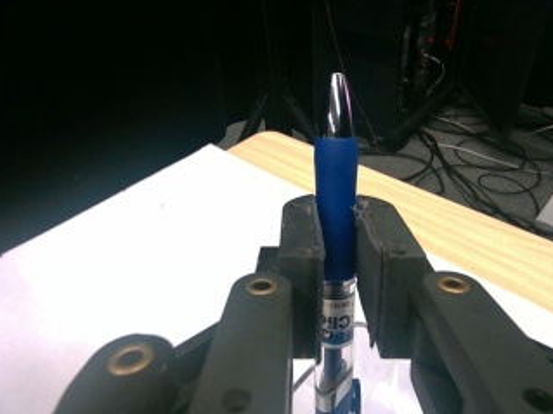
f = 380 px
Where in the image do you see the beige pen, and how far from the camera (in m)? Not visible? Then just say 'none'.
none
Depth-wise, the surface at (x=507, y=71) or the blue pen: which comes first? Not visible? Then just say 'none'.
the blue pen
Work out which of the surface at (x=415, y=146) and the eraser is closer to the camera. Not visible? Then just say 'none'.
none
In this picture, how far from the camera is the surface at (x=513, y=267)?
0.303 m
